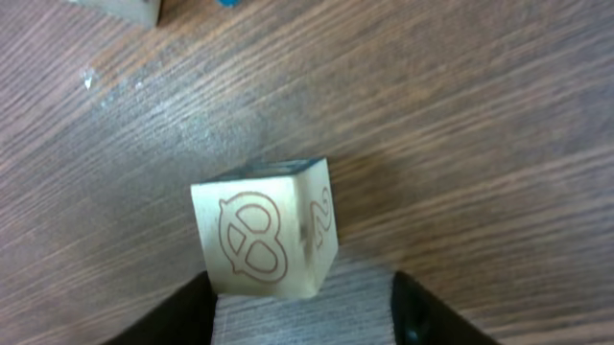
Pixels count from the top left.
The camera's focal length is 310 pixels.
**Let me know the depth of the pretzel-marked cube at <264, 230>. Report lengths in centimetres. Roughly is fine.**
7 centimetres

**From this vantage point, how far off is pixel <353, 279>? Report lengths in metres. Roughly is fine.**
0.10 metres

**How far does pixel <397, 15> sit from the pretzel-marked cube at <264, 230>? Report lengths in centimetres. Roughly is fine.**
7 centimetres

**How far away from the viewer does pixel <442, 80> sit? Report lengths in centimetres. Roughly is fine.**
8 centimetres

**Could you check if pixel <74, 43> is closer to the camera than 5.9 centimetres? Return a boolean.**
false

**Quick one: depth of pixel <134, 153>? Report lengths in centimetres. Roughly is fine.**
12 centimetres

